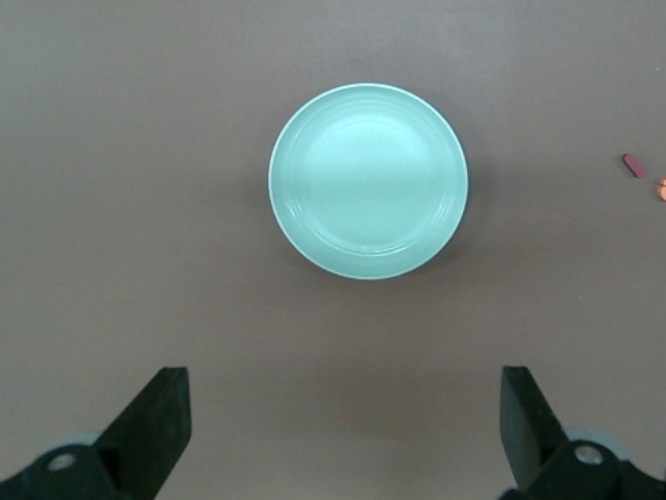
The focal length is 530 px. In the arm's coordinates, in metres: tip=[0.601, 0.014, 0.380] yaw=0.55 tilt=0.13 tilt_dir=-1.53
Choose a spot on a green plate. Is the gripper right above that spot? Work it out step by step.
Green plate: at (368, 166)
Where the gripper would land: (393, 164)
Error right in the picture ≈ -0.026 m
Error up in the picture ≈ -0.002 m
Picture right, in the arm's axes = (cos(yaw), sin(yaw)) = (cos(0.55), sin(0.55)) = (0.853, 0.523)
Picture up, in the arm's axes = (-sin(yaw), cos(yaw)) = (-0.523, 0.853)
Move = error right × picture right + error up × picture up = -0.026 × (0.853, 0.523) + (-0.002) × (-0.523, 0.853) = (-0.021, -0.015) m
New position = tip + move = (0.601, 0.014) + (-0.021, -0.015) = (0.580, -0.001) m
Length of the move = √((-0.021)² + (-0.015)²) = 0.026 m
Lined up (within 0.02 m)? 0.026 ≥ 0.02, so no
